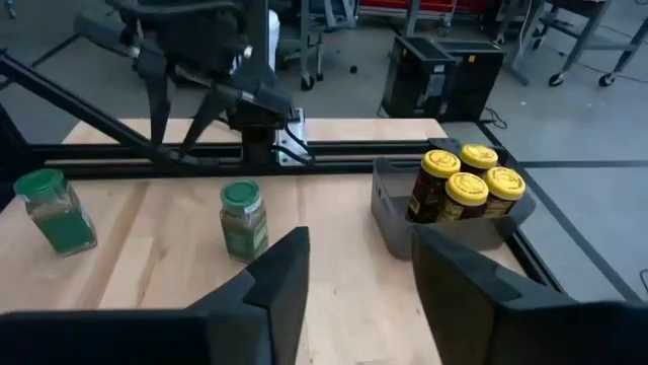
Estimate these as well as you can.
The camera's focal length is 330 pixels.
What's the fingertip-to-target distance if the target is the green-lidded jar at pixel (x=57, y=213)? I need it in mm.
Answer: 414 mm.
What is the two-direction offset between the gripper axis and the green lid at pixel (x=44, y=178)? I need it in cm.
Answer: Left: 33 cm / down: 7 cm.
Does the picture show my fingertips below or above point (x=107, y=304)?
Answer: Above.
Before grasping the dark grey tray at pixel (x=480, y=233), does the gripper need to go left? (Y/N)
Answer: N.
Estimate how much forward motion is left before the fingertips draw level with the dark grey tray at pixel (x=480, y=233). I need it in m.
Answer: 0.28 m.
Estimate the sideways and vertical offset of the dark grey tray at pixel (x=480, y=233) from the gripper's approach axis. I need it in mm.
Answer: Right: 191 mm / down: 158 mm.
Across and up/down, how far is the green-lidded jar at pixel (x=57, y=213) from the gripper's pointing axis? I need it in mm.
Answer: Left: 319 mm / down: 108 mm.
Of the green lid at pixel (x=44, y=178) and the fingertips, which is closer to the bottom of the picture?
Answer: The fingertips.
